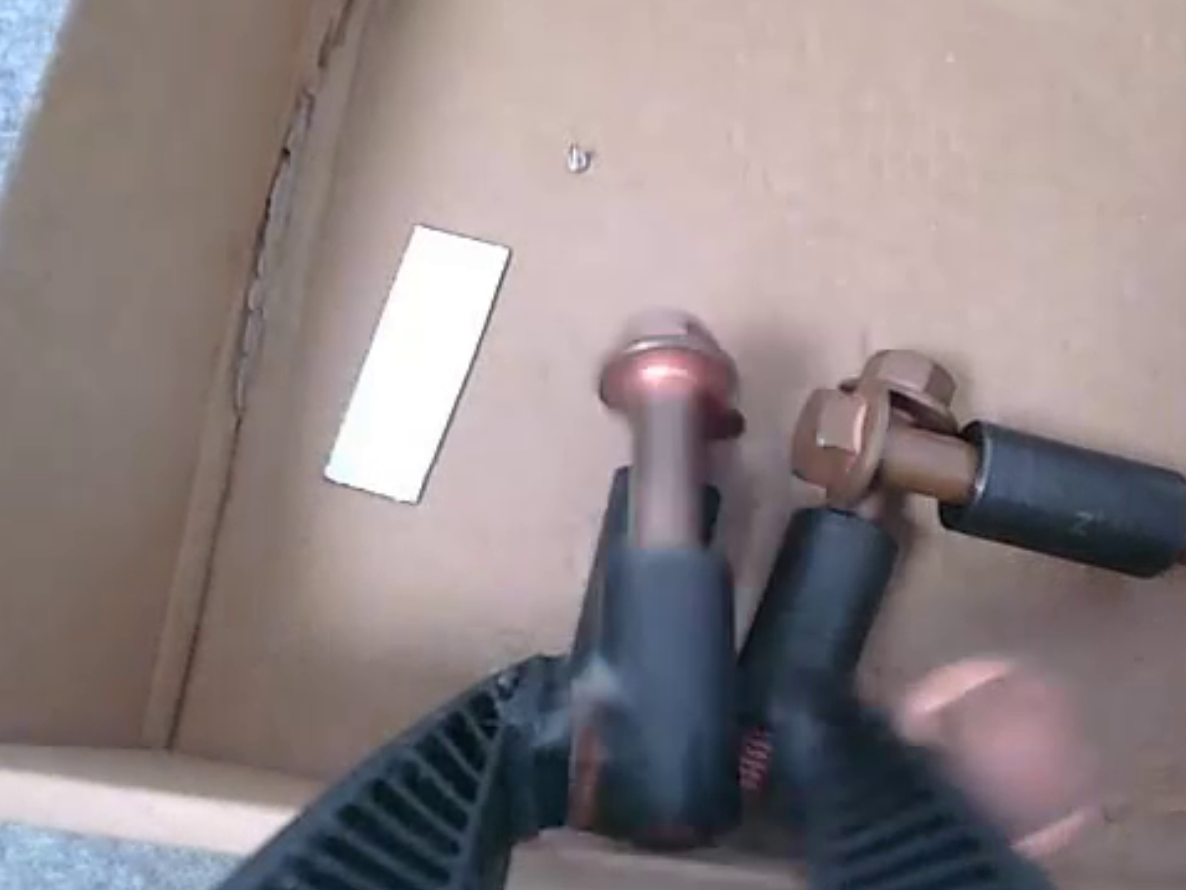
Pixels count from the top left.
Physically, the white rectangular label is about 5.0 cm in length.
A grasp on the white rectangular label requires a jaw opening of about 1.9 cm.
